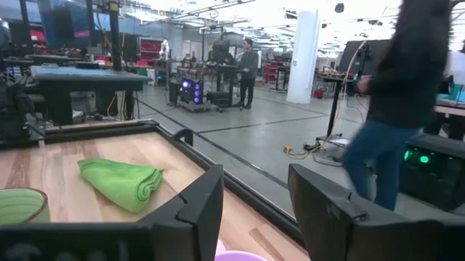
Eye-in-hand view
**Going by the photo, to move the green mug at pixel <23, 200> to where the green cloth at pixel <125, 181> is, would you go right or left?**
Right

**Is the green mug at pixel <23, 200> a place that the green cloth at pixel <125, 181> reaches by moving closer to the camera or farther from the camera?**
Closer

